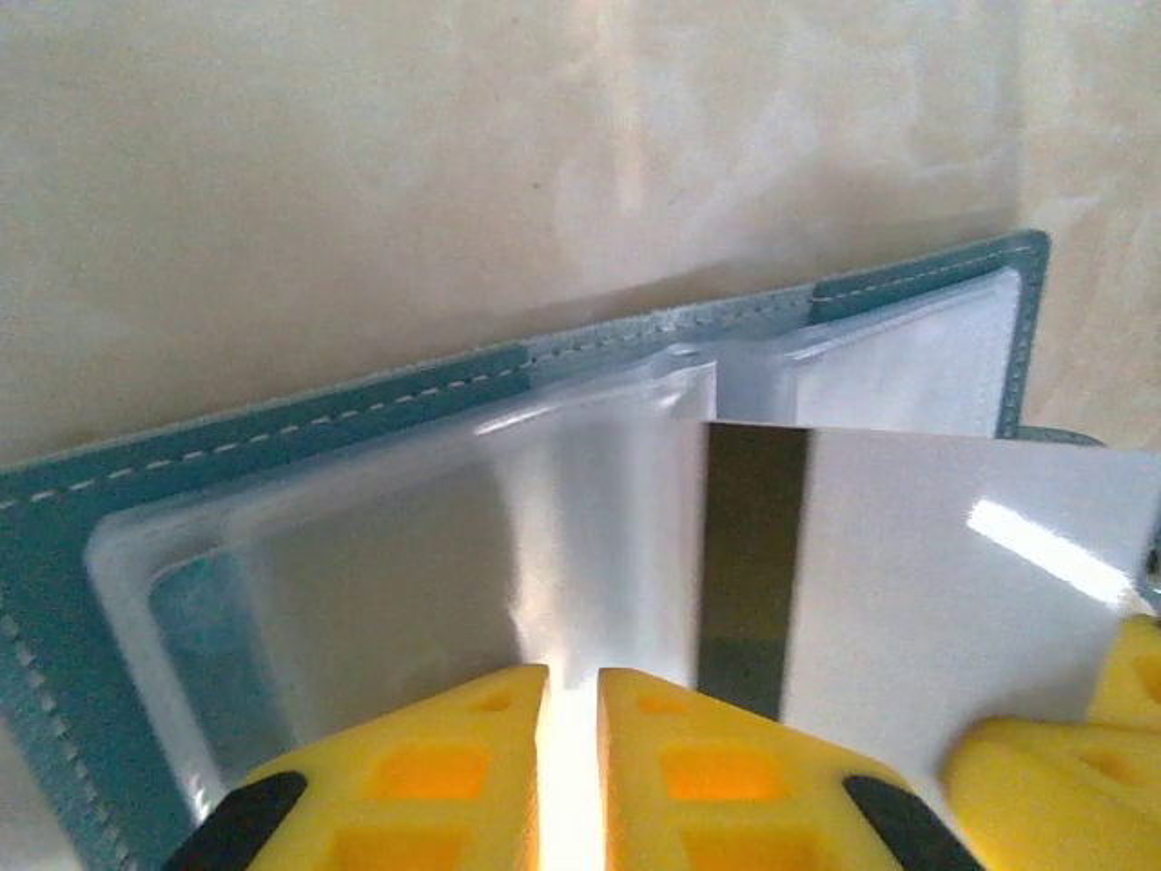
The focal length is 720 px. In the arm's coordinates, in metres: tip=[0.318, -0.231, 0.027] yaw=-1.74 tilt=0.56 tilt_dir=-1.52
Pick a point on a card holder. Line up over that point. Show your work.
Card holder: pixel (151, 666)
Spot straight below the gripper: (555, 681)
Offset right in the image ≈ -0.046 m
Offset up in the image ≈ 0.019 m
Image right, in the arm's axes = (cos(yaw), sin(yaw)) = (cos(-1.74), sin(-1.74)) = (-0.168, -0.986)
Image up, in the arm's axes = (-sin(yaw), cos(yaw)) = (0.986, -0.168)
Move = offset right · image right + offset up · image up = -0.046 · (-0.168, -0.986) + 0.019 · (0.986, -0.168) = (0.026, 0.042) m
Goal = tip + move = (0.318, -0.231) + (0.026, 0.042) = (0.344, -0.189) m
Length of the move = √(0.026² + 0.042²) = 0.049 m
Lined up to begin with (within 0.02 m)? 0.049 ≥ 0.02, so no
